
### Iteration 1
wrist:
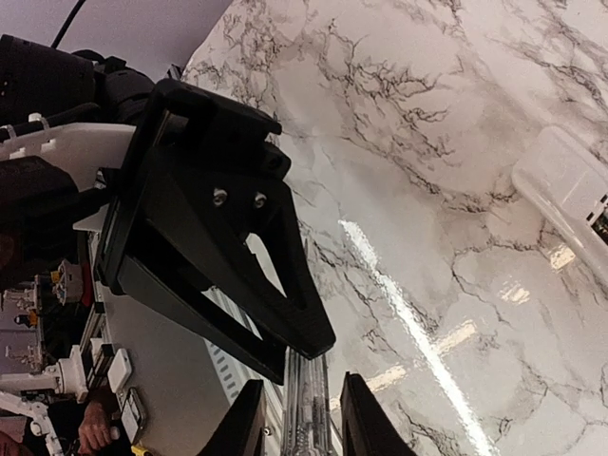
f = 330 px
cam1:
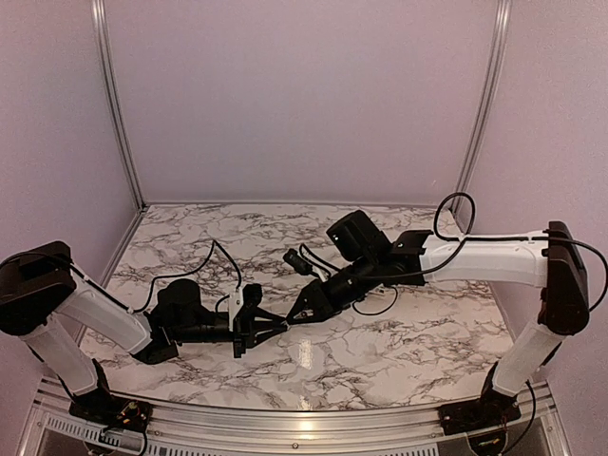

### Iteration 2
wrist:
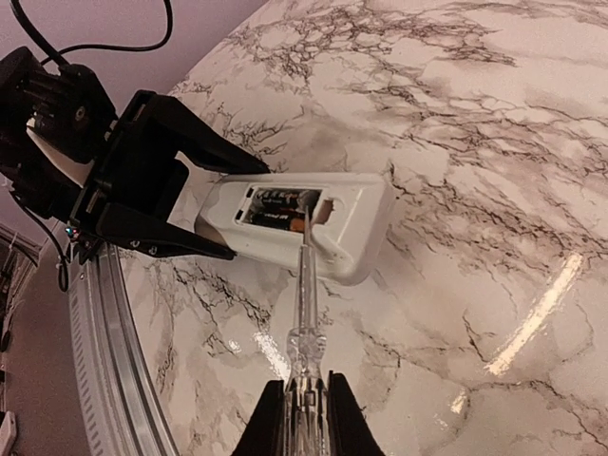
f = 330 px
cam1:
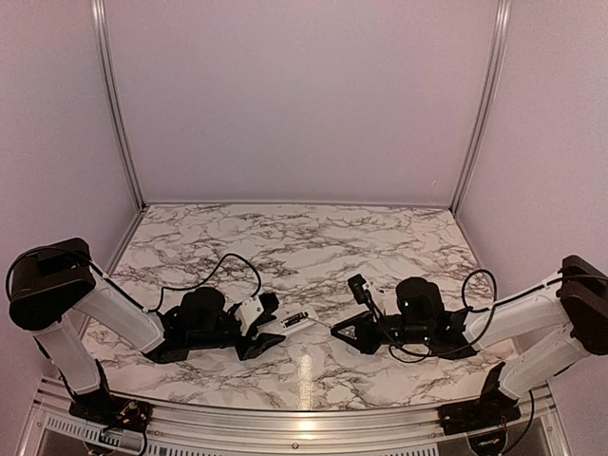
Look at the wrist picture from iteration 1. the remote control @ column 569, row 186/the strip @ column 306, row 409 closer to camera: strip

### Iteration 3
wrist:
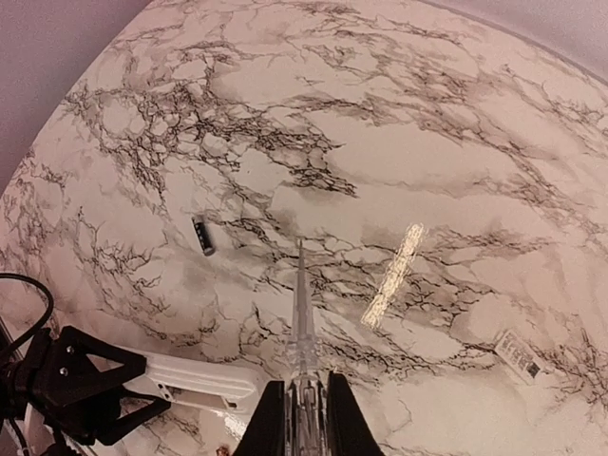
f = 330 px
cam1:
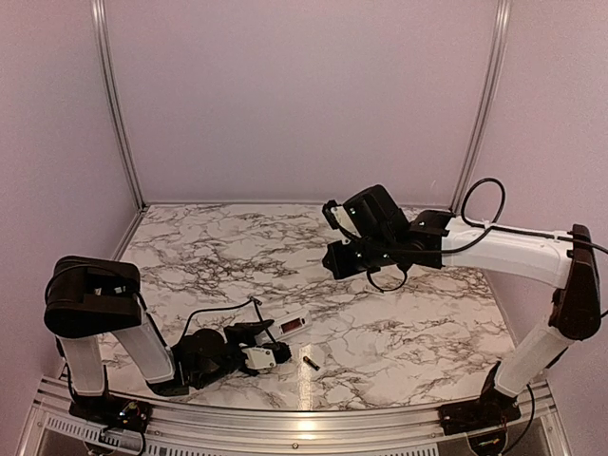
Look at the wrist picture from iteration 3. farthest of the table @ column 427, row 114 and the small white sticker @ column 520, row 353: table
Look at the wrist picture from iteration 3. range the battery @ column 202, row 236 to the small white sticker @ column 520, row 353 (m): 0.31
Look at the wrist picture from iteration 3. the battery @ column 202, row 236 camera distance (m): 0.30
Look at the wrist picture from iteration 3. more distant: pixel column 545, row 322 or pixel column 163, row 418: pixel column 163, row 418
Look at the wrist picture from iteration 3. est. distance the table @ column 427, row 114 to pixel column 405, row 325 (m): 0.21
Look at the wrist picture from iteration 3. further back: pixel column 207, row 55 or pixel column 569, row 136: pixel column 207, row 55
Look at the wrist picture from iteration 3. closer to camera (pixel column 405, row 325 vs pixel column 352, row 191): pixel column 405, row 325
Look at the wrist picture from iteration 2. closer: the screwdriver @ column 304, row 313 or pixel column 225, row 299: screwdriver @ column 304, row 313
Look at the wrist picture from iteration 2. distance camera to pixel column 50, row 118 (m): 0.10
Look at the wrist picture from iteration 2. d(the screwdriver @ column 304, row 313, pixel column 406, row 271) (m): 0.09
